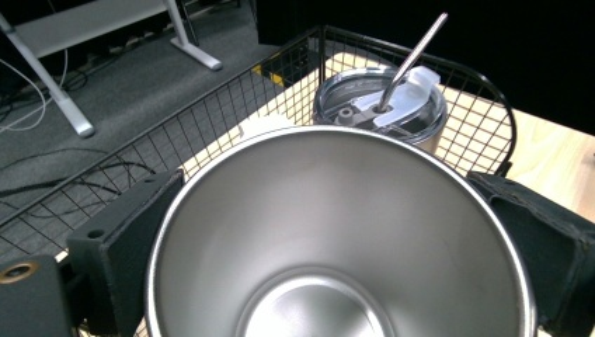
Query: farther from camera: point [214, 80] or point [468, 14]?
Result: Point [214, 80]
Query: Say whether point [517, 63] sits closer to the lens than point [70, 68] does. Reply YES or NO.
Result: YES
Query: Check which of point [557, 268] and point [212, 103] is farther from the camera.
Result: Point [212, 103]
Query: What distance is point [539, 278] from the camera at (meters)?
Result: 0.067 meters
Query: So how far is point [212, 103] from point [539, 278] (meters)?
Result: 1.575 meters
